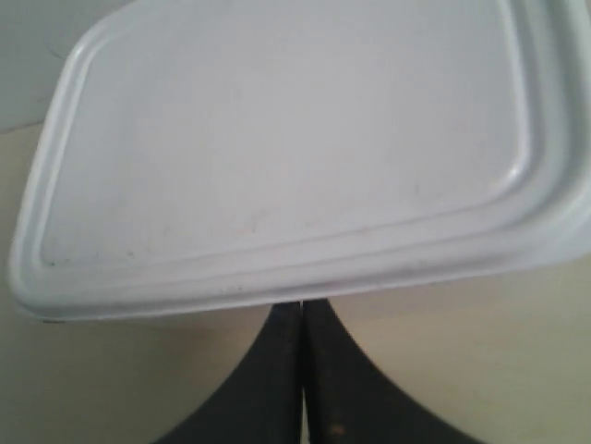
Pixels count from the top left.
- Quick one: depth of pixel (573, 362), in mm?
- 136 millimetres
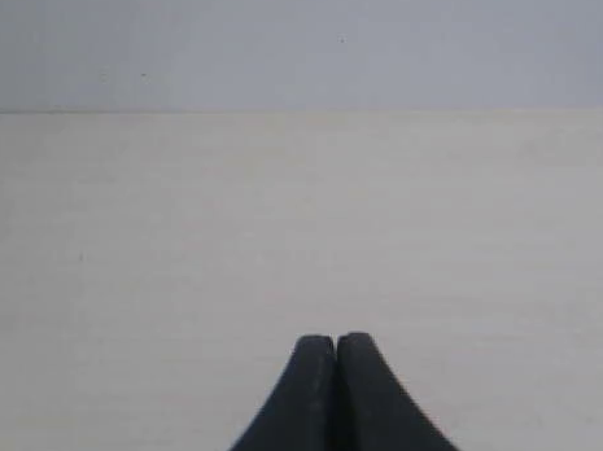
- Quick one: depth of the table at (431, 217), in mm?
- 516 millimetres
